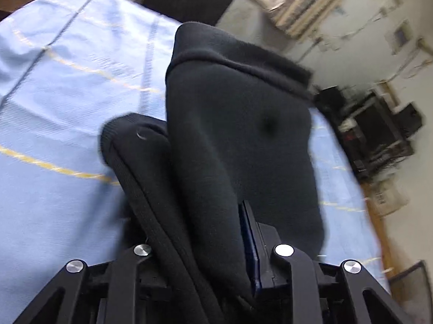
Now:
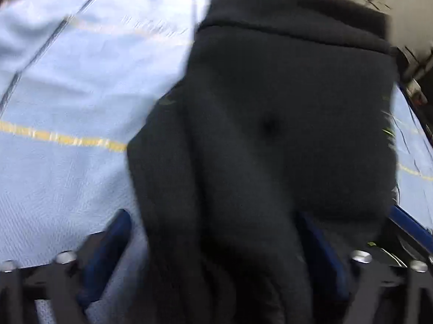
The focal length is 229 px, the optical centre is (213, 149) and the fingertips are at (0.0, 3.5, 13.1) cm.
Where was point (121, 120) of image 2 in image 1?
[87, 155]
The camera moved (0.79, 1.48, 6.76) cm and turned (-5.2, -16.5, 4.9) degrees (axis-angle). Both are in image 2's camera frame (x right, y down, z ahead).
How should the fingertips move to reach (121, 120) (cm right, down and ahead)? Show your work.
In image 1: (87, 155)
Lens distortion: too large to triangulate
Depth by eye ≈ 16.4 cm
Right of the camera ≈ -7.0 cm
Down from the camera ≈ -2.2 cm
Offset = (right, down, depth) - fingertips = (-7.0, -2.2, 16.4) - (0.0, 3.5, 13.1) = (-7.0, -5.7, 3.3) cm
Between the fingers? no
